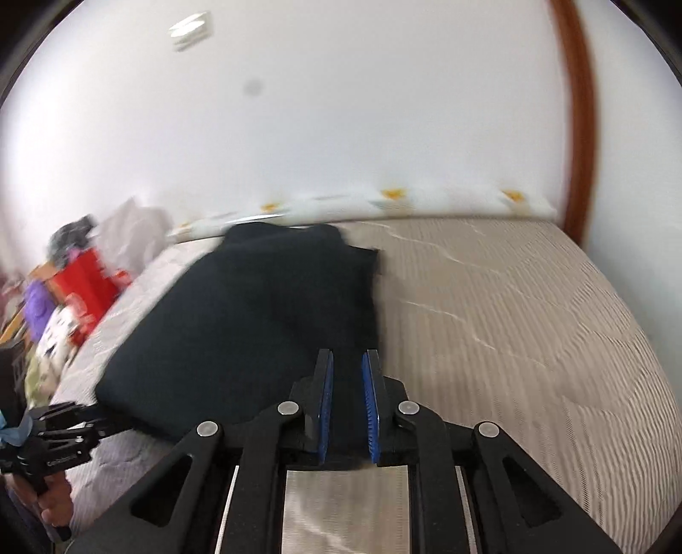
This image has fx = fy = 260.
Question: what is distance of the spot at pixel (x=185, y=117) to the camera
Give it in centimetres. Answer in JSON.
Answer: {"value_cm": 42.1}

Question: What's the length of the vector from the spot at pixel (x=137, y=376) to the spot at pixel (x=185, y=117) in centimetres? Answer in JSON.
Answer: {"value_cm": 56.7}

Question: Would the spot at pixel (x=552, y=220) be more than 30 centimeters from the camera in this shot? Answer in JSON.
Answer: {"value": true}

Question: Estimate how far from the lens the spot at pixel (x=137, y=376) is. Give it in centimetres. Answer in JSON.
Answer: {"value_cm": 15.6}

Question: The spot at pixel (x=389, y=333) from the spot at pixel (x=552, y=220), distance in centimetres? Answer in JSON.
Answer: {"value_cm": 46.0}

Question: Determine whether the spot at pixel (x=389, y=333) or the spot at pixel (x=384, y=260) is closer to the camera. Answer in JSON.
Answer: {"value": "spot at pixel (x=389, y=333)"}

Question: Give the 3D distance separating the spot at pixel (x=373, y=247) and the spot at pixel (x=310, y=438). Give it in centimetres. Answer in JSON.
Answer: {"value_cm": 36.1}

